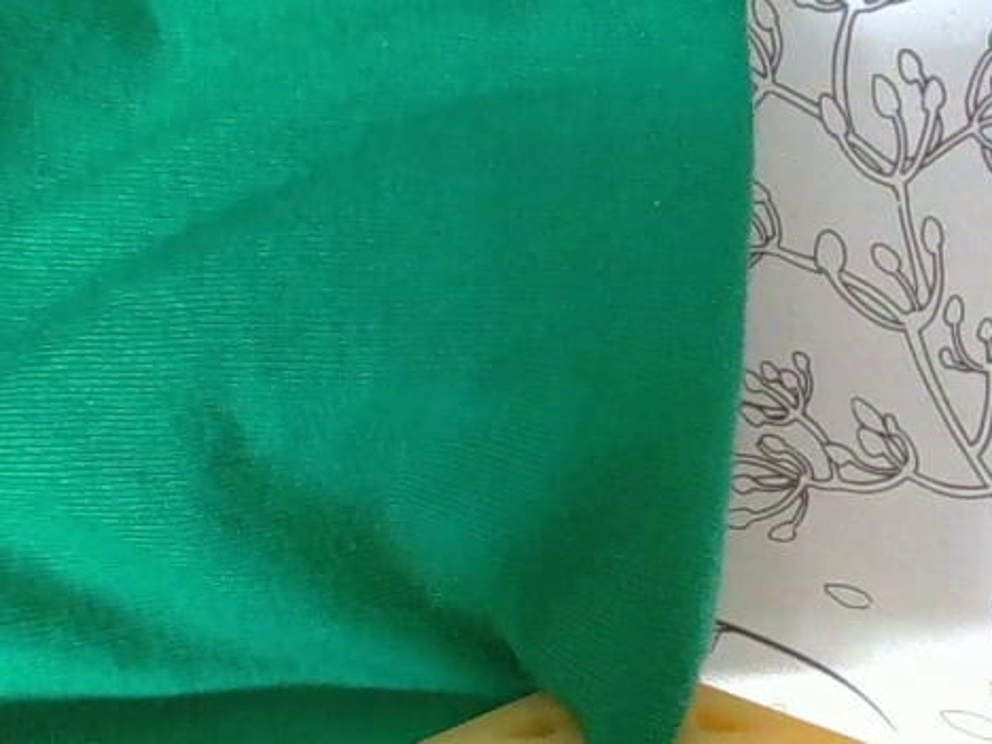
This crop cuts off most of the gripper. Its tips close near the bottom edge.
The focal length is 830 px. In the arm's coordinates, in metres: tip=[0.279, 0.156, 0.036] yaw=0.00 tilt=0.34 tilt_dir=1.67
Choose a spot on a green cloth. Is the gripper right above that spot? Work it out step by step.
Green cloth: pixel (340, 204)
Where the gripper would land: (627, 719)
Gap right in the picture ~ -0.036 m
Gap up in the picture ~ 0.060 m
Picture right, in the arm's axes = (cos(yaw), sin(yaw)) = (cos(0.00), sin(0.00)) = (1.000, 0.000)
Picture up, in the arm's axes = (-sin(yaw), cos(yaw)) = (0.000, 1.000)
Move = gap right * picture right + gap up * picture up = -0.036 * (1.000, 0.000) + 0.060 * (0.000, 1.000) = (-0.036, 0.060) m
Goal = tip + move = (0.279, 0.156) + (-0.036, 0.060) = (0.243, 0.216) m
Distance to move = sqrt((-0.036)**2 + 0.060**2) = 0.070 m
Lined up (within 0.02 m)? 0.070 >= 0.02, so no
